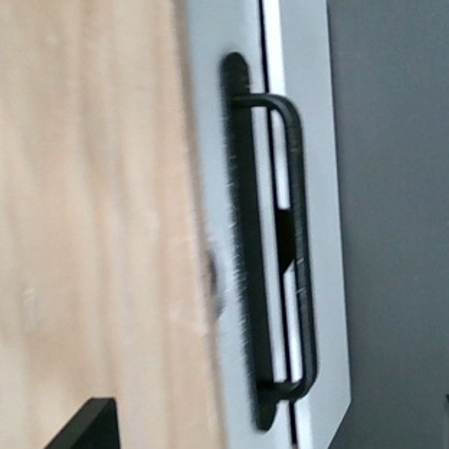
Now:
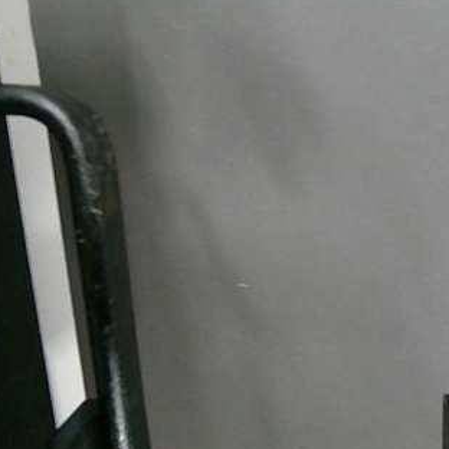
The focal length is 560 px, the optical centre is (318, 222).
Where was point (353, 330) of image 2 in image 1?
out of view
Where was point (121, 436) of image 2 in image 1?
moved
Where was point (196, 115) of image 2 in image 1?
out of view
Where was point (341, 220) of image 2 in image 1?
out of view
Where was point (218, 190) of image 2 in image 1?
out of view
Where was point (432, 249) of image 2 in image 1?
out of view
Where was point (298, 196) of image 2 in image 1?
out of view
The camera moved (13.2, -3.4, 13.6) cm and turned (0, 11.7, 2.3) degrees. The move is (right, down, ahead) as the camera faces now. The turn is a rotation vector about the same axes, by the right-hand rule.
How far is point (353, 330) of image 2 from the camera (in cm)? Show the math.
In image 1: out of view, so can't triangulate
Estimated depth ≈ 28.9 cm
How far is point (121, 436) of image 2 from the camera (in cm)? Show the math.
In image 1: it moved, so can't triangulate
Estimated depth ≈ 13.0 cm
